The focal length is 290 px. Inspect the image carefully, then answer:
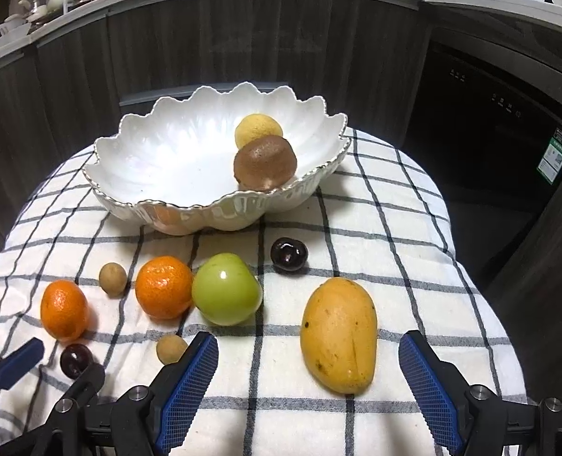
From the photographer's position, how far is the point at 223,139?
15.09 inches

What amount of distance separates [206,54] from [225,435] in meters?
0.92

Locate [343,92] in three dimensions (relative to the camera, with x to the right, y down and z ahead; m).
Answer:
(0.186, -0.436, 0.823)

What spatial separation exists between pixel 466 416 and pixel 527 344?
470 millimetres

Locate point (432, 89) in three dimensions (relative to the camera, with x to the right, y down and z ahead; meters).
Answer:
(0.418, -0.412, 0.665)

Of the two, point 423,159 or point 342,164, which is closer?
point 342,164

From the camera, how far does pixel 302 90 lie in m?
0.82

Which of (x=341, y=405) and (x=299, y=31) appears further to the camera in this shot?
(x=299, y=31)

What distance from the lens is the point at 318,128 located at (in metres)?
0.33

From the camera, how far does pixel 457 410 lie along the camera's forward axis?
56mm

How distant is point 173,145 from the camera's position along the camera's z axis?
36.4 cm

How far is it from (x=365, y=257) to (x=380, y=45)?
77.4 centimetres

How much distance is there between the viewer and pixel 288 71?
2.578 ft

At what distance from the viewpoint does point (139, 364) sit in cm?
16.7

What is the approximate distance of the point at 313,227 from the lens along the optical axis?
26.9 cm

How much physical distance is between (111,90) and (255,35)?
1.708 ft

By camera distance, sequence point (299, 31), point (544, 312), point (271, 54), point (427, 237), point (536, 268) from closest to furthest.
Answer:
point (427, 237) → point (544, 312) → point (536, 268) → point (299, 31) → point (271, 54)

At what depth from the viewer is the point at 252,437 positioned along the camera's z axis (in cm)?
13.6

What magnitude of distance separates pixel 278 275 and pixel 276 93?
0.901ft

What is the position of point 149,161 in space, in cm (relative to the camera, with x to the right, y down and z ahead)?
(-17.0, -8.8, 33.7)

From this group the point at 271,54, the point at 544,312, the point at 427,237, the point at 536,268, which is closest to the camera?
the point at 427,237

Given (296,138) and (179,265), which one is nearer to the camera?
(179,265)

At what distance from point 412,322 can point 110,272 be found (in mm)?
243
